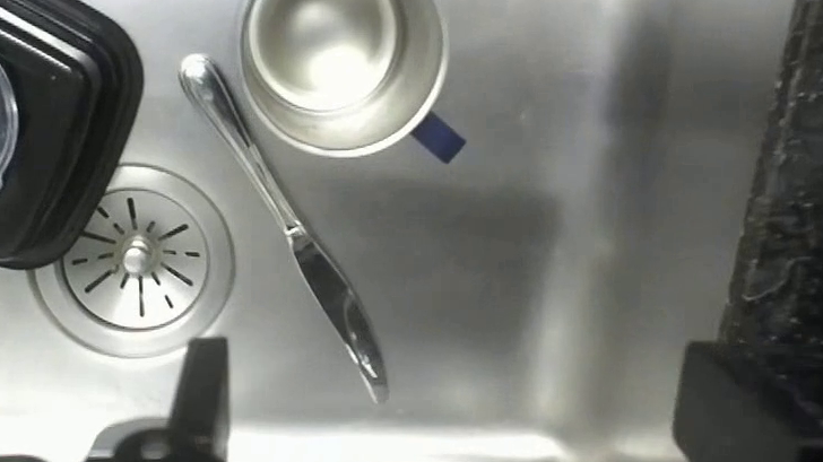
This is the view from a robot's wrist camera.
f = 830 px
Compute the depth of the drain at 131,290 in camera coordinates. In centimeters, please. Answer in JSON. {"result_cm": 46.9}
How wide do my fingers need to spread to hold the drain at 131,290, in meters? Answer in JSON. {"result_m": 0.112}
